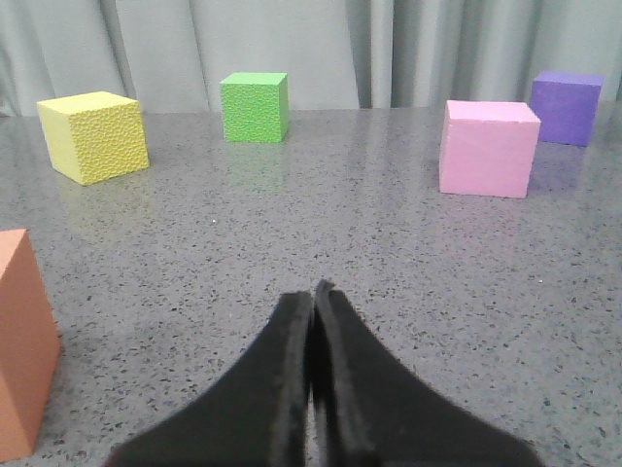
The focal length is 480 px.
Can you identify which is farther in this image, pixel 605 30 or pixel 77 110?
pixel 605 30

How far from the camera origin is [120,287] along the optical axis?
263mm

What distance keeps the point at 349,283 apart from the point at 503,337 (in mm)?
82

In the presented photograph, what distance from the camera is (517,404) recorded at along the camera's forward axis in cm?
18.9

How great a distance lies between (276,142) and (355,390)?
0.439m

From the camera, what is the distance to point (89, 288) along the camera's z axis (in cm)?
26.3

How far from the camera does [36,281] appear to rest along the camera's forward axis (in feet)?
0.652

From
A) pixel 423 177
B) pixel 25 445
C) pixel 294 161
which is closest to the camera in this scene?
pixel 25 445

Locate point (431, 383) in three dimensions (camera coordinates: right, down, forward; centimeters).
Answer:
(5.0, 7.1, 19.8)

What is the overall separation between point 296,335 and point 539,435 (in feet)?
0.430

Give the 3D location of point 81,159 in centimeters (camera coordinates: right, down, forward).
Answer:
(-18.6, -4.2, 38.6)

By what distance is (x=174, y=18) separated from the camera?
1.848ft

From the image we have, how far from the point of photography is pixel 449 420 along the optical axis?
0.065 meters

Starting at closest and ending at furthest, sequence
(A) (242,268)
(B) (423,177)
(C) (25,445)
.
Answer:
1. (C) (25,445)
2. (A) (242,268)
3. (B) (423,177)

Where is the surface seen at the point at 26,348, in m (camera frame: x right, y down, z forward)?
(-0.105, 0.050, 0.177)

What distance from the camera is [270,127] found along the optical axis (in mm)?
493

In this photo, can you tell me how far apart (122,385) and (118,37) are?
498 mm

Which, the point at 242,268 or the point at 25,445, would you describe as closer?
the point at 25,445

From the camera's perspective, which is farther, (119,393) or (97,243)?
(97,243)

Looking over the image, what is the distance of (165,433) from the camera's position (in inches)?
2.37

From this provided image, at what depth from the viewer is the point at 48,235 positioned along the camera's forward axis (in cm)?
31.8

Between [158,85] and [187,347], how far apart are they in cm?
45.5

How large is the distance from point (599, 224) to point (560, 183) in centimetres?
7.3
